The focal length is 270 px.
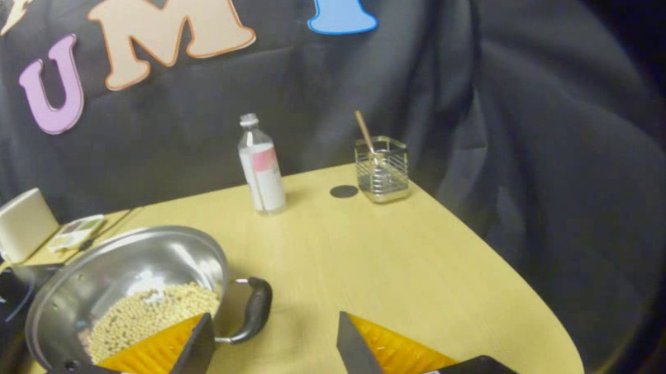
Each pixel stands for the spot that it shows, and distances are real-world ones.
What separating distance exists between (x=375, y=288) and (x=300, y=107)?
1.504 feet

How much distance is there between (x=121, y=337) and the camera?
184 mm

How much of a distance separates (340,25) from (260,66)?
21.6 centimetres

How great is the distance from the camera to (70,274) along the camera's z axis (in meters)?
0.207

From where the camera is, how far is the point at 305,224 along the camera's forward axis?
0.422 meters

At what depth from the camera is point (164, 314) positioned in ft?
0.756

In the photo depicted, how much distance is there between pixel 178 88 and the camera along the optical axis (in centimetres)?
47.9

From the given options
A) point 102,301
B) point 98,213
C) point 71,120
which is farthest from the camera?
point 98,213

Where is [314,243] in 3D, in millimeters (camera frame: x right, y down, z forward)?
(-25, 92, 369)

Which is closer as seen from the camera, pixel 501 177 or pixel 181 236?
pixel 181 236

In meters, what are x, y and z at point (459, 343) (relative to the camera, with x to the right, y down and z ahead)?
(0.130, 0.159, 0.191)

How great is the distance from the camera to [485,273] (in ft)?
0.888

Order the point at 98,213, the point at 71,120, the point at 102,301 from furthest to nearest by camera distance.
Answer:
1. the point at 98,213
2. the point at 71,120
3. the point at 102,301

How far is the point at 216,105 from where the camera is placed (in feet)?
1.708

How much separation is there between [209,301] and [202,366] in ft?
0.580

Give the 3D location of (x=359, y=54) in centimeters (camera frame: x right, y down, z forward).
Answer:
(7.5, -34.3, 54.0)

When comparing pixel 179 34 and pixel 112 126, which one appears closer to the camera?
pixel 179 34

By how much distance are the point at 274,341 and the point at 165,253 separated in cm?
19.6

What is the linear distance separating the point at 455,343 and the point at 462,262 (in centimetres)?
12.7

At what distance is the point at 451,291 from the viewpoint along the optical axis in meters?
0.257

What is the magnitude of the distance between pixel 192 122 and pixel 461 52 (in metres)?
0.717

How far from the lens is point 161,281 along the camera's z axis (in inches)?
10.97

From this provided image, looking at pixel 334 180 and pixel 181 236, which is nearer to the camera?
pixel 181 236
